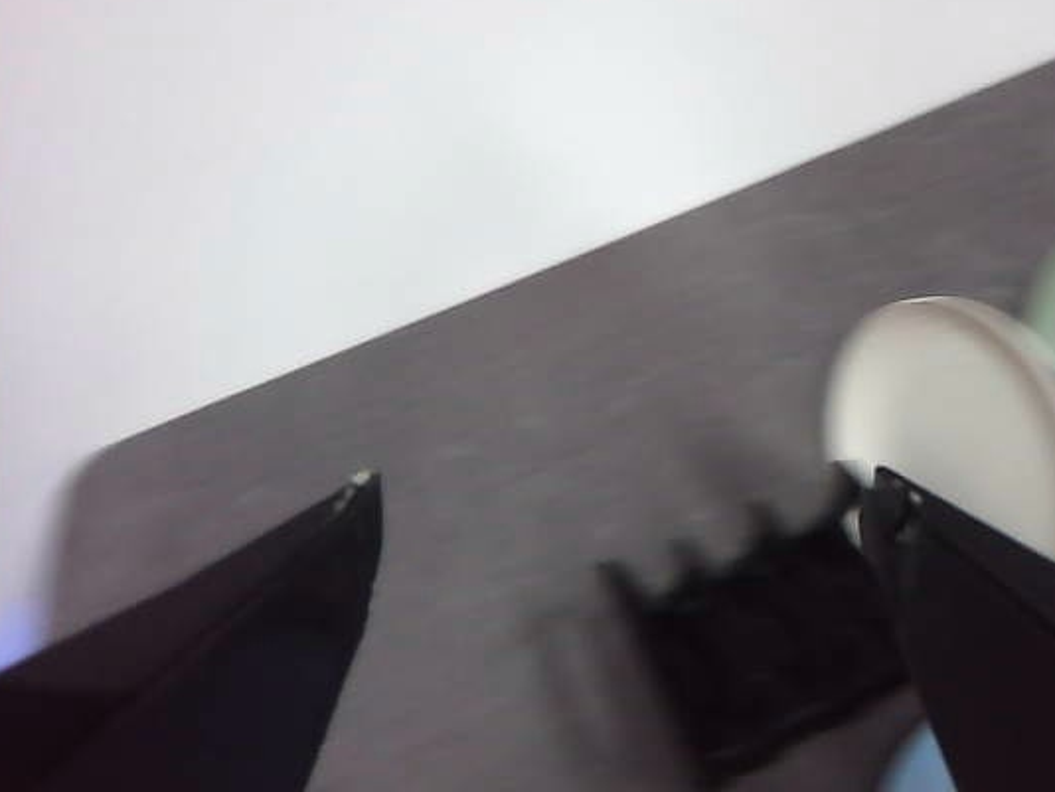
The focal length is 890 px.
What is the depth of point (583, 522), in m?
0.69
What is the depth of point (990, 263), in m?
0.80
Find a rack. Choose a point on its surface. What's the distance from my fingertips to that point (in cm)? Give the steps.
Where the fingertips would meet: at (624, 500), depth ≈ 13.3 cm
Rack: at (771, 633), depth ≈ 57.4 cm
Ahead = object depth - fingertip depth = 57.4 - 13.3 = 44.1 cm
Right of the fingertips ≈ 9.3 cm
Down from the fingertips ≈ 17.4 cm
Straight-line distance = √(ahead² + right² + down²) = √(44.1² + 9.3² + 17.4²) = 48.3 cm
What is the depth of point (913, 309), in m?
0.55
